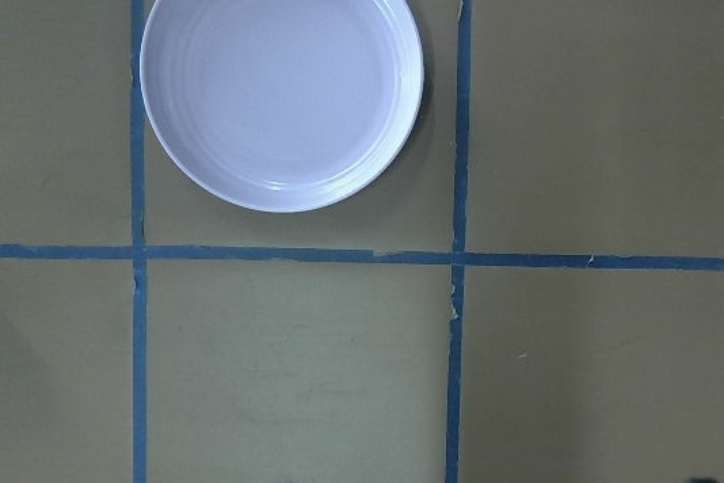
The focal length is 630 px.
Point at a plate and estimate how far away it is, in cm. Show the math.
Pixel: (281, 72)
Edge pixels: (141, 77), (422, 77)
Size in pixels = 422 − 141 = 281 px
True size ≈ 20.0 cm
Depth = focal length × true size / size in pixels = 630 × 20.0 / 281 = 44.8 cm
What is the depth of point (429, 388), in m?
0.49
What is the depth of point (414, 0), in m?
0.47
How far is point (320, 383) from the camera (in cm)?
48.7
